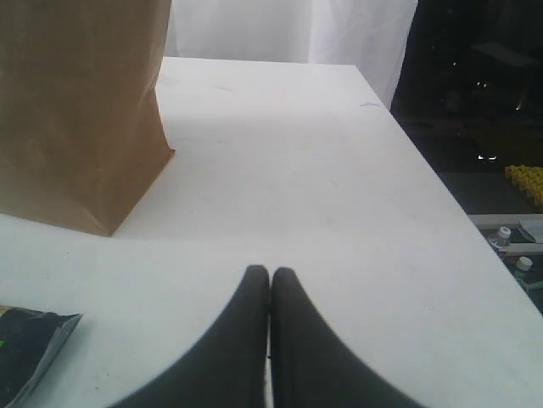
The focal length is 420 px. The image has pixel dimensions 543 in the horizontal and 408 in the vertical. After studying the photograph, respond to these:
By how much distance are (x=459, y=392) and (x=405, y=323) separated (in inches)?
2.07

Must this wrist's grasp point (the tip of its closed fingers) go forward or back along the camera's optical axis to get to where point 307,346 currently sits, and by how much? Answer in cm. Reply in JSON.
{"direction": "back", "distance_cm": 4.3}

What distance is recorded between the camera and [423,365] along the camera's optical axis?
0.887 feet

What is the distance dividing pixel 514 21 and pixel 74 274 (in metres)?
2.882

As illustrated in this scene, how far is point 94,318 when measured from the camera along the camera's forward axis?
0.280 m

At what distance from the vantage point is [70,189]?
1.039 ft

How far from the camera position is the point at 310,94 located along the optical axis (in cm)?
62.3

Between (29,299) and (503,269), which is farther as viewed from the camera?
(503,269)

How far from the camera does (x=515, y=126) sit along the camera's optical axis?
2.180 m

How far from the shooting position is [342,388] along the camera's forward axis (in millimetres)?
64

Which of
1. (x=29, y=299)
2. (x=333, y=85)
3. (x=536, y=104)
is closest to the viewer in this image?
(x=29, y=299)

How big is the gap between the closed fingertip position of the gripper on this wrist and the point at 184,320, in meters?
0.183

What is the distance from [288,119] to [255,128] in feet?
0.175

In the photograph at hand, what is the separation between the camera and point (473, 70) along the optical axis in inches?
102.91

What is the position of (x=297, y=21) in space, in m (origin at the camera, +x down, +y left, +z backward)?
(-0.309, -0.050, -0.782)

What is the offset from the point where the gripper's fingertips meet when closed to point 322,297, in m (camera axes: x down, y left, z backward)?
(0.049, -0.039, -0.190)

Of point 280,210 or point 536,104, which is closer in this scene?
point 280,210

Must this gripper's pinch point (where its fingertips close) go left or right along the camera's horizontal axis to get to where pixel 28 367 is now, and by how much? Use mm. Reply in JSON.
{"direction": "left", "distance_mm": 132}

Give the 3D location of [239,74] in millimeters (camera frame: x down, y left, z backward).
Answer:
(-181, 49, -669)

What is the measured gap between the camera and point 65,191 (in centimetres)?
31.8

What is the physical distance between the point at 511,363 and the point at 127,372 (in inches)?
9.60

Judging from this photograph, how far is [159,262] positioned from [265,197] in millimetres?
124

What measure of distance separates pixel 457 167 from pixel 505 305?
1.611 m

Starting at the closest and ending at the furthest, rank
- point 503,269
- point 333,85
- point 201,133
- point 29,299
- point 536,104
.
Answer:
1. point 29,299
2. point 503,269
3. point 201,133
4. point 333,85
5. point 536,104

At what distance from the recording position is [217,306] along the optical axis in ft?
0.971

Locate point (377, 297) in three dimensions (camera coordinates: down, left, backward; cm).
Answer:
(8.2, -7.9, -31.3)

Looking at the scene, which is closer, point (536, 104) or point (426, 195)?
point (426, 195)
